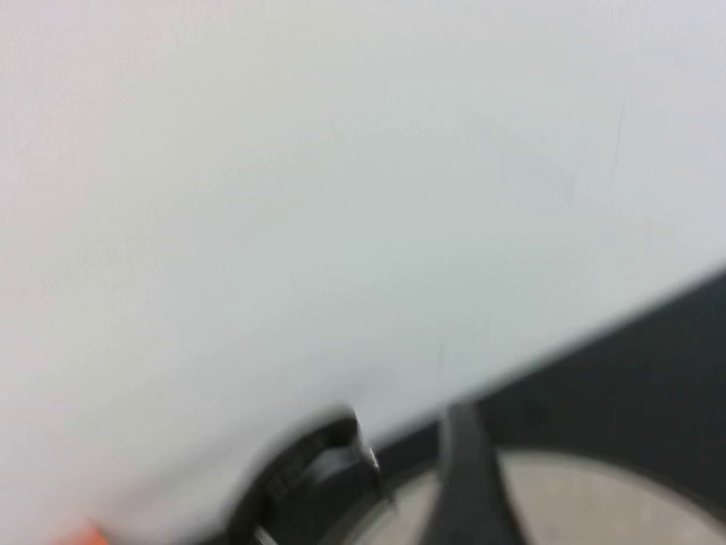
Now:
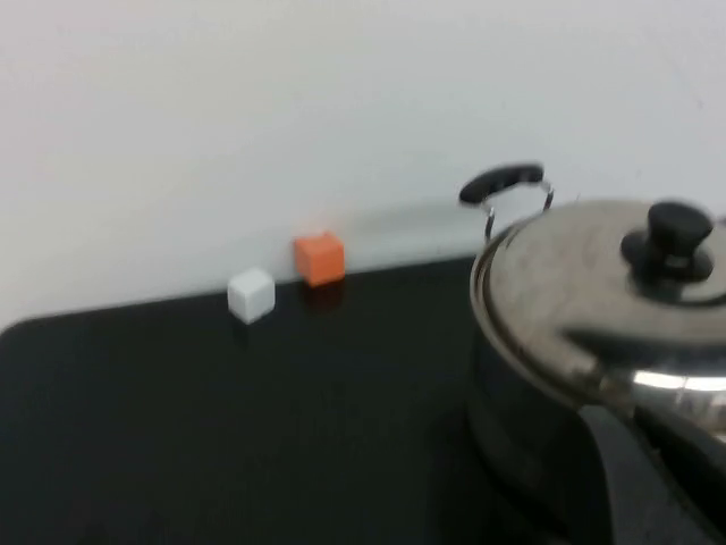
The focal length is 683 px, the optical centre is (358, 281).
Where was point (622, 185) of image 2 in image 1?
[497, 350]
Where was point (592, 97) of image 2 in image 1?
[427, 273]
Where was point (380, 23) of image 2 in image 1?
[80, 285]
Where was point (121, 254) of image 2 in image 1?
out of view
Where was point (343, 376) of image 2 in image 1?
out of view
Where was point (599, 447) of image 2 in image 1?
on the gripper
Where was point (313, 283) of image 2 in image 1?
out of view
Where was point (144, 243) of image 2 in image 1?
out of view
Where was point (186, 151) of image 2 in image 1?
out of view
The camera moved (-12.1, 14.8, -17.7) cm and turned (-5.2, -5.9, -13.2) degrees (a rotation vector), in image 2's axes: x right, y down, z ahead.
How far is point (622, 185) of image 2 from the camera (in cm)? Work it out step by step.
In image 1: (497, 350)
Lens distortion: small
Without the rotation = (497, 350) rotated by (5.2, 5.9, 13.2) degrees = (557, 328)
Parallax in y = 328 - 185 = 143 px
Pixels from centre = 328 - 281 = 47 px
Depth = (focal length * move down - pixels from centre * move ahead) / parallax = (683 * 14.8 - 47 * (-17.7)) / 143 = (10108.4 - (-831.9)) / 143 = 10940.3 / 143 = 76.5 cm
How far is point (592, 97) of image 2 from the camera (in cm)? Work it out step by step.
In image 1: (427, 273)
Lens distortion: small
Without the rotation = (427, 273) rotated by (5.2, 5.9, 13.2) degrees = (506, 235)
Parallax in y = 235 - 97 = 138 px
Pixels from centre = 235 - 281 = -46 px
Depth = (focal length * move down - pixels from centre * move ahead) / parallax = (683 * 14.8 - (-46) * (-17.7)) / 138 = (10108.4 - 814.2) / 138 = 9294.2 / 138 = 67.3 cm
